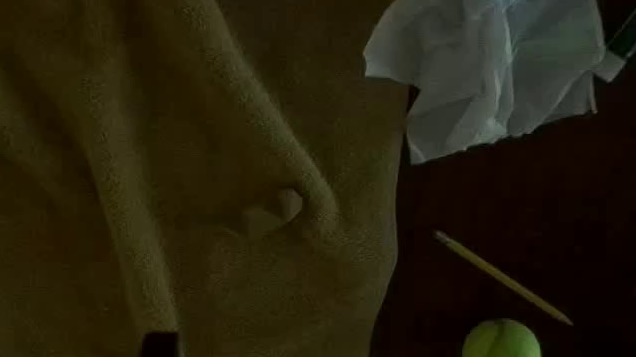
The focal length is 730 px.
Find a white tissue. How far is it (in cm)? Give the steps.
Pixel: (494, 43)
Endpoints: (371, 34), (600, 21)
Size in the image = sqrt((600 - 371)**2 + (34 - 21)**2) = 229 px
Real size ~ 15.9 cm
Distance from the camera = focal length * real size / size in the image = 730 * 15.9 / 229 = 50.7 cm
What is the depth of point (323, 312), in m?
0.617
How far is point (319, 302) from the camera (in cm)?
61.2
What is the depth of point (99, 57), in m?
0.485
